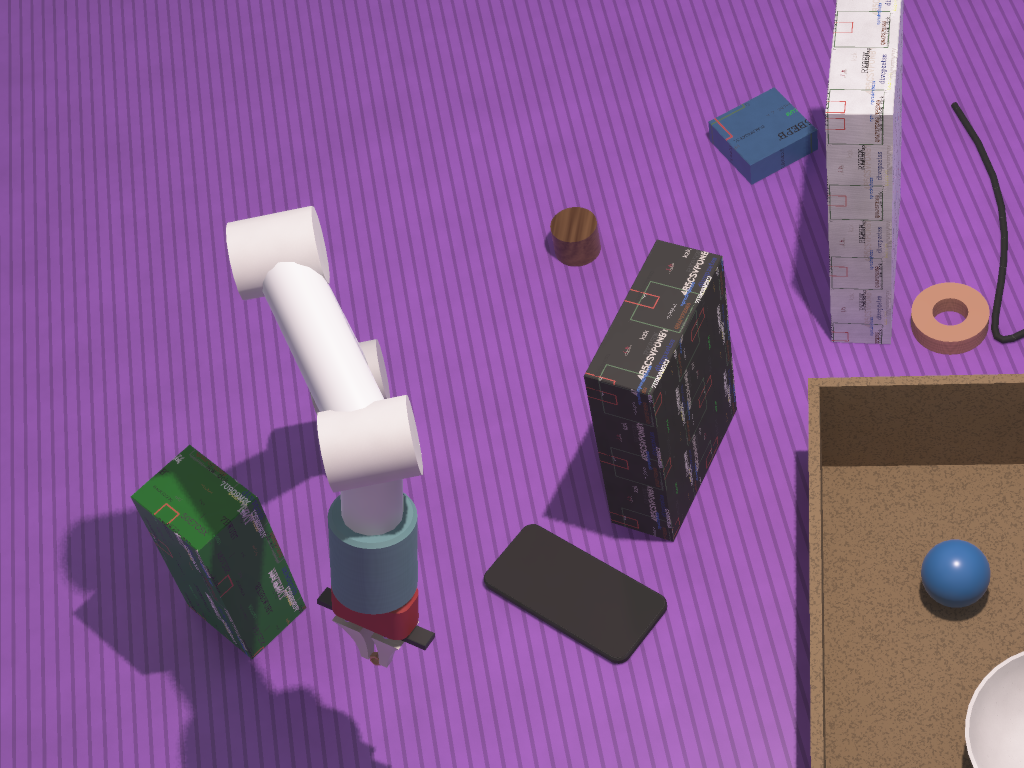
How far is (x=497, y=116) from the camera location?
206.2 cm

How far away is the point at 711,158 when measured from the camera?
78.03 inches

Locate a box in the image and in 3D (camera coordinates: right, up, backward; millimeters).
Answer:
(220, 550), at (-234, -134, -1589)

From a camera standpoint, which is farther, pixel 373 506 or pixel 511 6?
pixel 511 6

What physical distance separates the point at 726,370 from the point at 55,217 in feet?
2.508

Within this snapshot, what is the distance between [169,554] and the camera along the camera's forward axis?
1654 millimetres

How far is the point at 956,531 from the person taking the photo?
1.677 meters

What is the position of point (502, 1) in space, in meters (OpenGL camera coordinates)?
(-0.010, 0.419, -2.169)

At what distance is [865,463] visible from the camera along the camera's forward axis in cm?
172.7

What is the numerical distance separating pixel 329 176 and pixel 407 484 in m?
0.407

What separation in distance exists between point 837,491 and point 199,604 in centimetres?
56.1

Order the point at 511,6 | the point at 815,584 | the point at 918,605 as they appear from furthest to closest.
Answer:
the point at 511,6
the point at 918,605
the point at 815,584

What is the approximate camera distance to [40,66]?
2214mm

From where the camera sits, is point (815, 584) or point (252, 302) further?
point (252, 302)

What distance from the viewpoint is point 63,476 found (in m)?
1.856

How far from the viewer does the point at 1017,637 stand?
1.608 meters

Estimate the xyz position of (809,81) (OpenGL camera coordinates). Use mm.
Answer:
(305, 310, -2027)

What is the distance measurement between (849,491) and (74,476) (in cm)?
71.6
